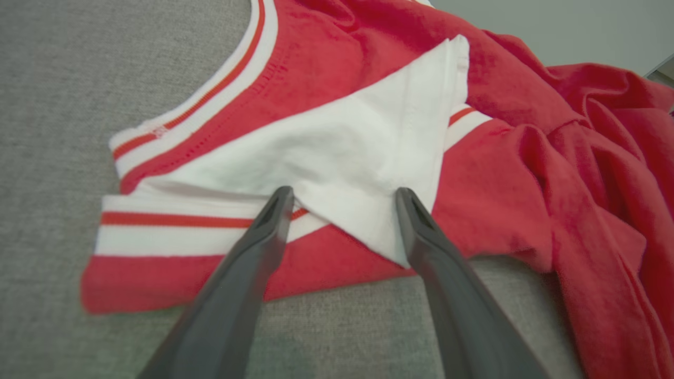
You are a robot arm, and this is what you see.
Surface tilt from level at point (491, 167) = 29 deg
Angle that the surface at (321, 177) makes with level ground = 39 deg
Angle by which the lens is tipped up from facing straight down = 34 deg
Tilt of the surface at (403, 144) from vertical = 77 deg
